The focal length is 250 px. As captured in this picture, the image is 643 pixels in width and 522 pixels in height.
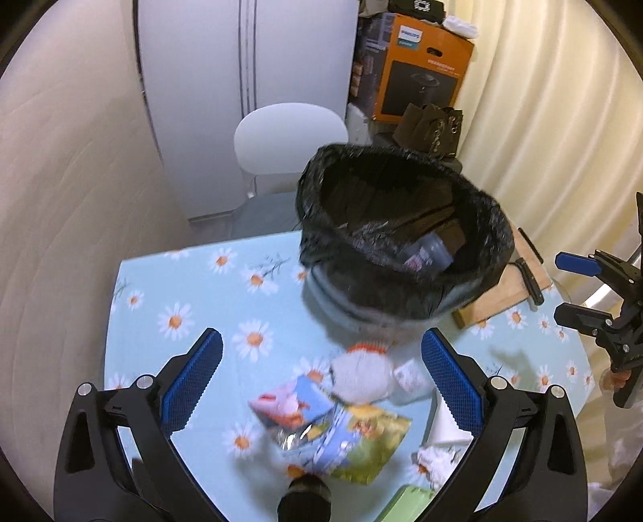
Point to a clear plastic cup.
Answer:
(426, 253)

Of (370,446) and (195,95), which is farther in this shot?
(195,95)

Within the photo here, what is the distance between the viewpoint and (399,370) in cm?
25.8

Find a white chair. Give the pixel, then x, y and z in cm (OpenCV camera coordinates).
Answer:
[289,128], at (-10.8, -46.3, 76.9)

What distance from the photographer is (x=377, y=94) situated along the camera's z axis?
843 mm

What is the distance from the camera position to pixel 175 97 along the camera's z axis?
0.802 metres

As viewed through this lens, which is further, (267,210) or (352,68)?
(352,68)

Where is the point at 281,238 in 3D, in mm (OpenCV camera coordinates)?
(-71, -41, 443)

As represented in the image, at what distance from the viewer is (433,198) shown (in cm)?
35.6

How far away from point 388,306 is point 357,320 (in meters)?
0.073

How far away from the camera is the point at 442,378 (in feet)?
0.276

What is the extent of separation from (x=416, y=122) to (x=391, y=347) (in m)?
0.884

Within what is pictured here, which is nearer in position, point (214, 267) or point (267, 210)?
point (214, 267)

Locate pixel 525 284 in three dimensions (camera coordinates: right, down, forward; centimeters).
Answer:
(44.6, 5.0, 40.2)

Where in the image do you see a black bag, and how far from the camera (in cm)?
(402, 297), 20.9 cm

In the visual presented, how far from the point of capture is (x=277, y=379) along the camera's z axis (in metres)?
0.296

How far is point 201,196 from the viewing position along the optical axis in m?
1.297

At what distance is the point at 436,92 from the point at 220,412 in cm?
130.7

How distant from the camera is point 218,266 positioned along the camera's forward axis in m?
0.397

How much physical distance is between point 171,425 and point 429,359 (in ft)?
0.350
